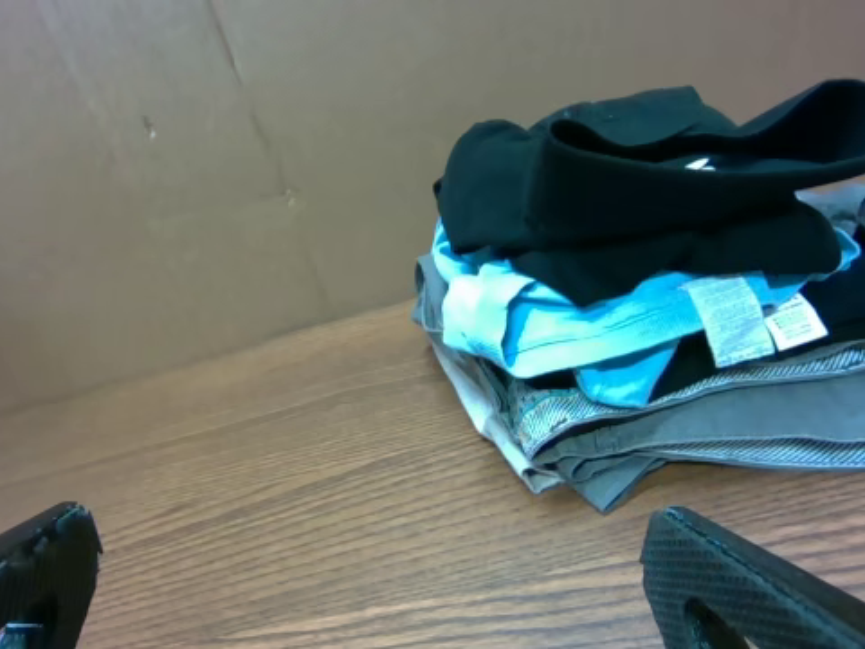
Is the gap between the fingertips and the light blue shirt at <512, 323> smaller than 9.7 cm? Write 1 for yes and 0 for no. 0
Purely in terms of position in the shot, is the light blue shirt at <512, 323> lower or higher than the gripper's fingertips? higher
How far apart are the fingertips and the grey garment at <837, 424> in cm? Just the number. 29.8
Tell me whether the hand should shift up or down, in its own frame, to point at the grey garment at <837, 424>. down
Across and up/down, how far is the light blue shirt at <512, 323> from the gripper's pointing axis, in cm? right by 7.4, down by 5.8
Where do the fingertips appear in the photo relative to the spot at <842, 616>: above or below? above
